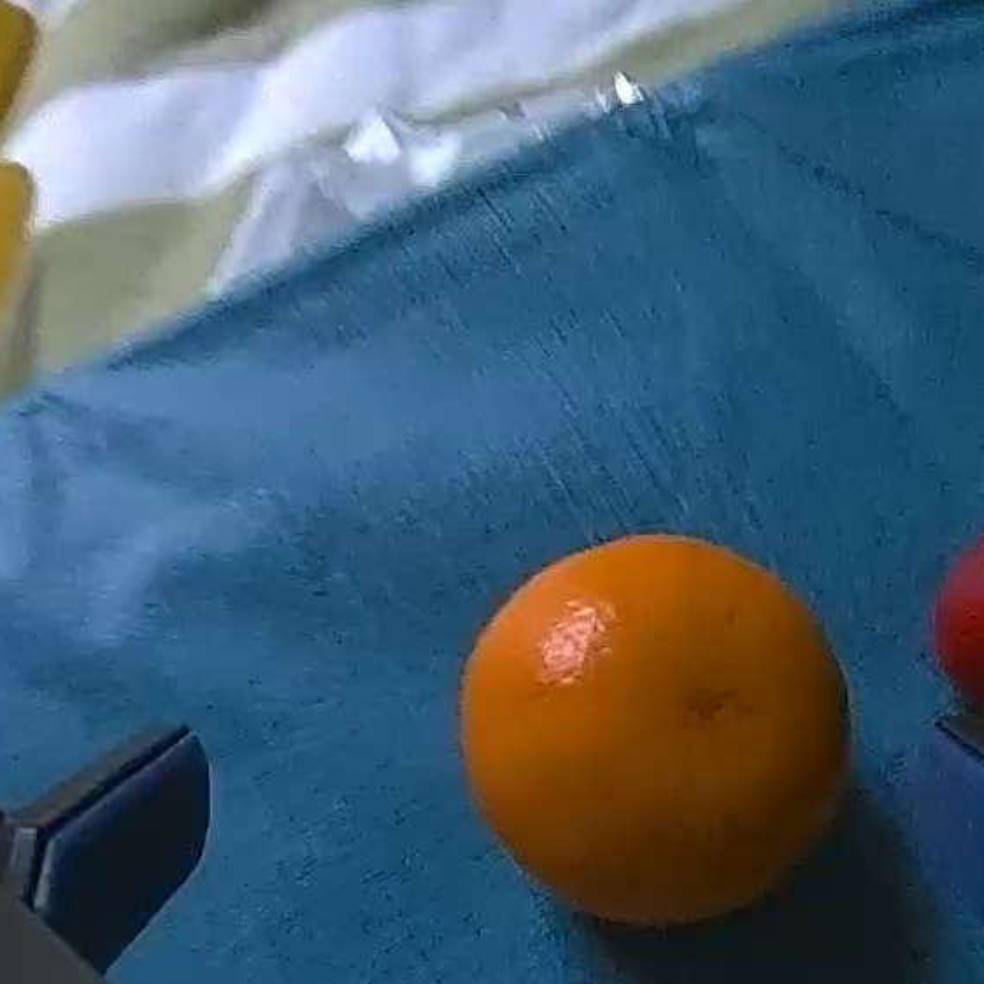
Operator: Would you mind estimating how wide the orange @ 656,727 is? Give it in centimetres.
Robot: 5.6 centimetres.
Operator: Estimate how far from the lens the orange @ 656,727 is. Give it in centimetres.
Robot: 17.2 centimetres.
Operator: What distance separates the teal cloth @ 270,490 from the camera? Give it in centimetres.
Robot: 23.5 centimetres.
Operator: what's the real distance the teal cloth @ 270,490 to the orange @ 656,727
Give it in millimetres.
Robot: 96 millimetres.
